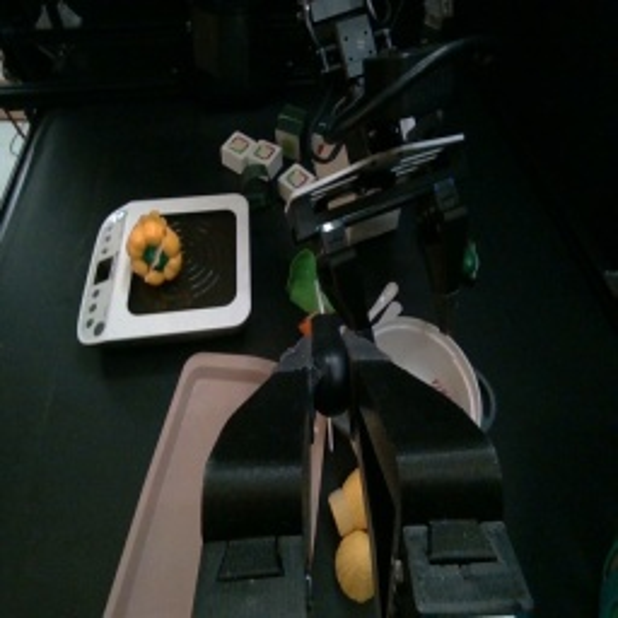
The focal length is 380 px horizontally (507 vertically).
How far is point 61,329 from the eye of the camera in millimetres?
393

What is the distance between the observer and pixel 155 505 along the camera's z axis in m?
0.314

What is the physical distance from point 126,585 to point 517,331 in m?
0.406

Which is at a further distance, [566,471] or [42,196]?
[42,196]

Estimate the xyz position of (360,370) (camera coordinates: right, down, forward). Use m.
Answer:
(0.014, 0.013, 0.108)

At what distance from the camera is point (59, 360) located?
0.375 meters

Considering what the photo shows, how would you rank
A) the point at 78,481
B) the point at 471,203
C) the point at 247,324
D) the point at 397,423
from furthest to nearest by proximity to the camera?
the point at 471,203 → the point at 247,324 → the point at 78,481 → the point at 397,423

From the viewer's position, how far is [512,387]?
1.217 ft

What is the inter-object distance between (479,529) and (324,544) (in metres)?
0.253

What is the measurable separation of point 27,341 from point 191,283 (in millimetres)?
172

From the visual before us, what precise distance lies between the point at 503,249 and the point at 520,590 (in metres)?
0.460

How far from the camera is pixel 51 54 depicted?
0.659 m

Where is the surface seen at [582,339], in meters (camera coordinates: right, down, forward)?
(0.293, 0.026, 0.404)

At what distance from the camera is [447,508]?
0.238 feet

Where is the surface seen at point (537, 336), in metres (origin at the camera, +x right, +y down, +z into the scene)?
(0.242, 0.024, 0.403)

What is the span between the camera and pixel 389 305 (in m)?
0.411

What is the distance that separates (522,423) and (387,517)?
1.005 ft

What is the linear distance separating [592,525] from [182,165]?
0.552 metres

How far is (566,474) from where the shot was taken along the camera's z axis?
0.330 metres

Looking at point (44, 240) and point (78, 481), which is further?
point (44, 240)

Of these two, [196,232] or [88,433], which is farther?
[196,232]

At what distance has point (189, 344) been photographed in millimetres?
390

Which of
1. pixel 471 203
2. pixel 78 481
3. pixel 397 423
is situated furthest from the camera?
pixel 471 203
